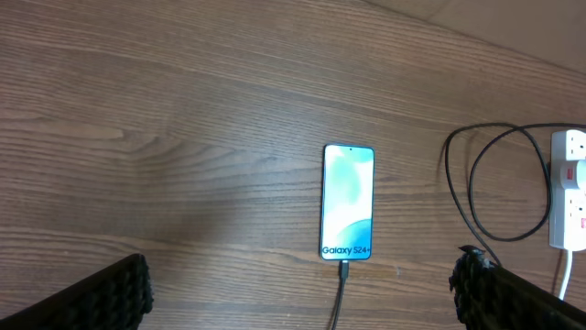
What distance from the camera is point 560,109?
54.3 centimetres

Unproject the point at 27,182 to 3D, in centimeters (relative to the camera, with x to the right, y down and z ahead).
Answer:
(-29.1, 1.9, 32.3)

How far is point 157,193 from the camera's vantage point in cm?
35.6

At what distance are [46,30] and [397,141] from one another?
468 mm

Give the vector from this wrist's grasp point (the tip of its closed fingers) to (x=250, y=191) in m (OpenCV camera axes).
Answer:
(-0.055, -0.001, 0.291)

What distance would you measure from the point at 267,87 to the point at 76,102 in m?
0.23

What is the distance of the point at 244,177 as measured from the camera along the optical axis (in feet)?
1.26

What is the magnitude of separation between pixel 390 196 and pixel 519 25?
33.5 cm

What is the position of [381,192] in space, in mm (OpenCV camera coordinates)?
(129, 40, 436)

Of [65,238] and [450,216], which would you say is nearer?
[65,238]

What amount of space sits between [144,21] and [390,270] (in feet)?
1.54

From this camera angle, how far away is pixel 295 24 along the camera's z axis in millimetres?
415

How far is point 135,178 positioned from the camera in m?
0.35

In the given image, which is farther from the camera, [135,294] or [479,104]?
[479,104]

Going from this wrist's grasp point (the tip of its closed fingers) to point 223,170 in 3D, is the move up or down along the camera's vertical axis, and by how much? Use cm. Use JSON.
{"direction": "up", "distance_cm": 2.8}

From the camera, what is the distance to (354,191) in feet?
1.36

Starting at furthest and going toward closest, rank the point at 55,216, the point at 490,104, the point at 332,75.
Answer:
the point at 490,104
the point at 332,75
the point at 55,216

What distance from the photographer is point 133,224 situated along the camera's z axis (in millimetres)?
348

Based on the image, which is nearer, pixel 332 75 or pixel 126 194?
pixel 126 194

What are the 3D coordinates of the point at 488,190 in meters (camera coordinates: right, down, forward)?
(0.323, 0.040, 0.489)

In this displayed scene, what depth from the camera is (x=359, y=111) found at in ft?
1.42

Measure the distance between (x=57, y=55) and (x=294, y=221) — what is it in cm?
34.3

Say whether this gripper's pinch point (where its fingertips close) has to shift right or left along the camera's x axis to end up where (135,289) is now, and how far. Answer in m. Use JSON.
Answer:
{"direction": "left", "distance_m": 0.046}

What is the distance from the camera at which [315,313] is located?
0.40 metres

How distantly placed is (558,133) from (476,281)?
0.62 m

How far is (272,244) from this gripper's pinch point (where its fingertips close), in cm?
30.4

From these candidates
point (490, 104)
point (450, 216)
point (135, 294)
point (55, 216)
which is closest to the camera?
point (135, 294)
